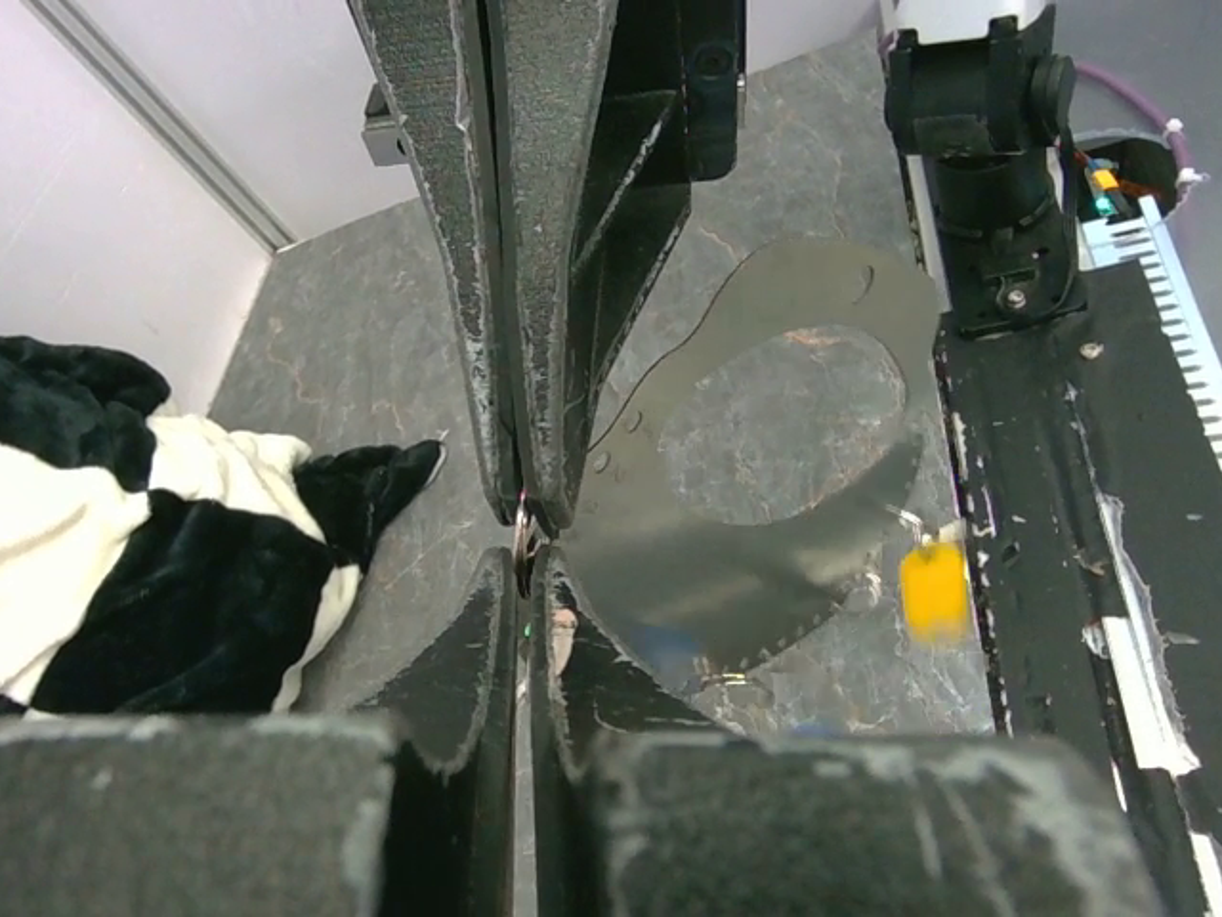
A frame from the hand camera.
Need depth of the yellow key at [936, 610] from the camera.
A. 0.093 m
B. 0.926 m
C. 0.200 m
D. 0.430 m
D
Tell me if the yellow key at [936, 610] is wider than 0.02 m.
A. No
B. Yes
B
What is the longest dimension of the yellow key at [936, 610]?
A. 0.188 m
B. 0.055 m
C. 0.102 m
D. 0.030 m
B
